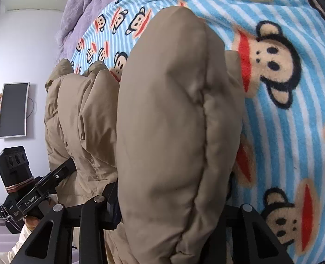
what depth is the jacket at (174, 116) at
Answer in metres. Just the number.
0.049

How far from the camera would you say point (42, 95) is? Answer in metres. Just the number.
1.356

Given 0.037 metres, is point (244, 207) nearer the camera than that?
nope

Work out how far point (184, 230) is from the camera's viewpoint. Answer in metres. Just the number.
0.050

